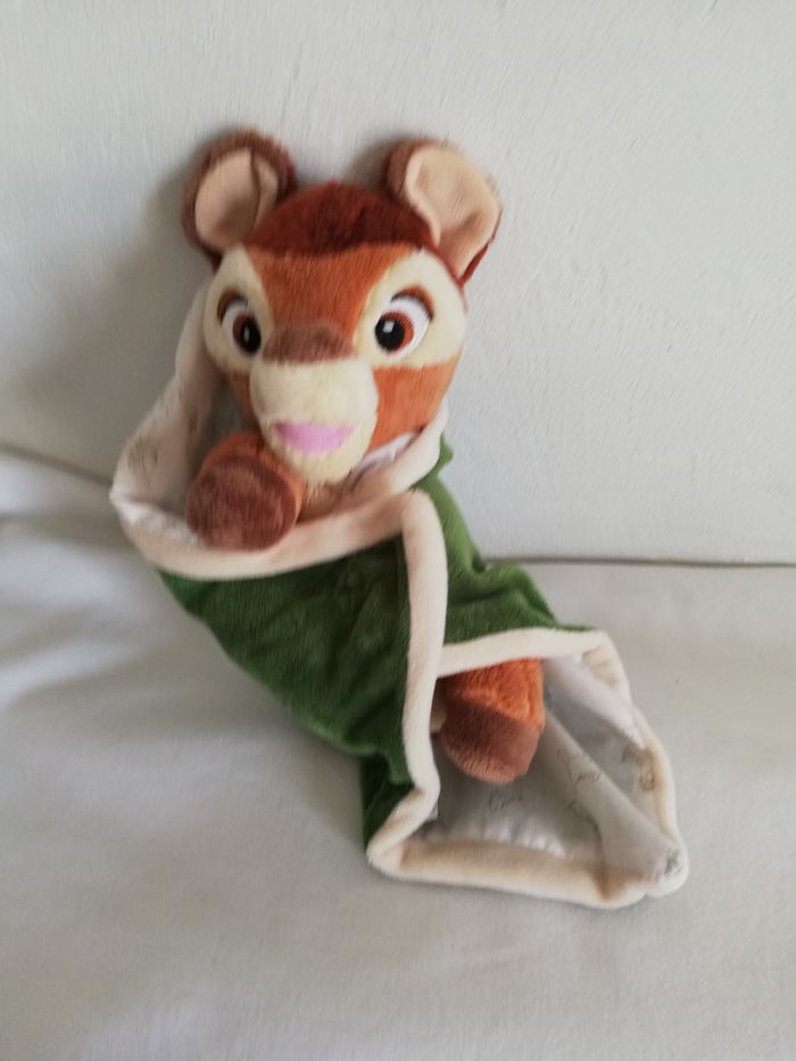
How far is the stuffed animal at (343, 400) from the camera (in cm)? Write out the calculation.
Endpoints: (427, 139), (482, 782)
Real span: about 30.3 cm
Apparent span = sqrt((482 - 427)^2 + (782 - 139)^2) = 645 px
Focal length: about 800 px
Depth = focal length * real span / apparent span = 800 * 30.3 / 645 = 37.6 cm
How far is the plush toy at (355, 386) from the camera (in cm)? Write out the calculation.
Endpoints: (414, 136), (474, 778)
Real span: about 30.3 cm
Apparent span = sqrt((474 - 414)^2 + (778 - 136)^2) = 645 px
Depth = focal length * real span / apparent span = 800 * 30.3 / 645 = 37.6 cm
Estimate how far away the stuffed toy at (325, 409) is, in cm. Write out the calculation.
Endpoints: (418, 138), (476, 779)
Real span: about 30.2 cm
Apparent span = sqrt((476 - 418)^2 + (779 - 138)^2) = 644 px
Depth = focal length * real span / apparent span = 800 * 30.2 / 644 = 37.5 cm
